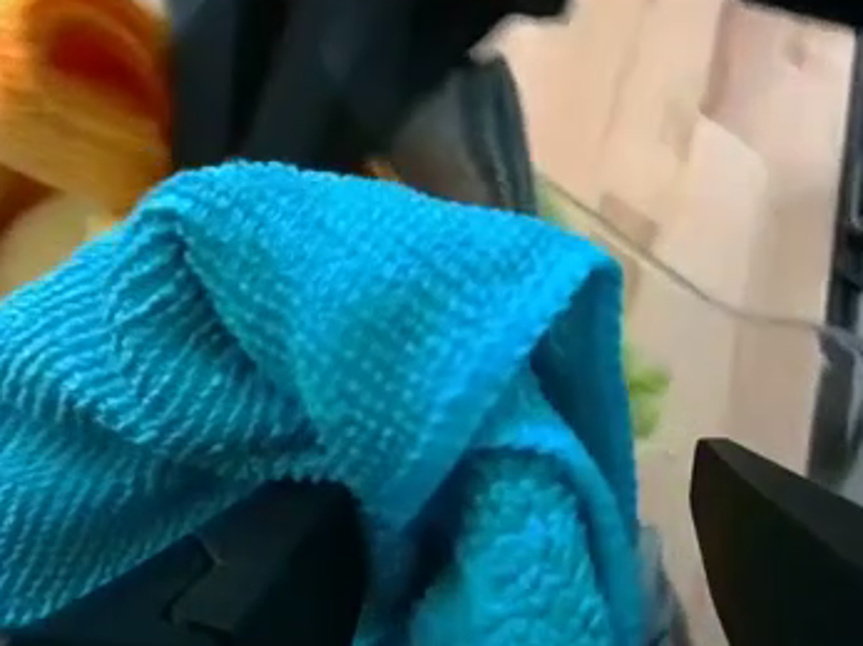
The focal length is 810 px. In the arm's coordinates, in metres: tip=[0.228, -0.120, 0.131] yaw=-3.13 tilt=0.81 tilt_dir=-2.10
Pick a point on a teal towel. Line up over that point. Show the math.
Teal towel: pixel (272, 381)
Where the gripper would land: (550, 478)
Gap right in the image ≈ -0.039 m
Gap up in the image ≈ 0.007 m
Image right, in the arm's axes = (cos(yaw), sin(yaw)) = (cos(-3.13), sin(-3.13)) = (-1.000, -0.012)
Image up, in the arm's axes = (-sin(yaw), cos(yaw)) = (0.012, -1.000)
Move = gap right × image right + gap up × image up = -0.039 × (-1.000, -0.012) + 0.007 × (0.012, -1.000) = (0.039, -0.007) m
New position = tip + move = (0.228, -0.120) + (0.039, -0.007) = (0.267, -0.127) m
Distance to move = √(0.039² + (-0.007)²) = 0.040 m
Lined up to begin with (within 0.02 m)? 0.040 ≥ 0.02, so no
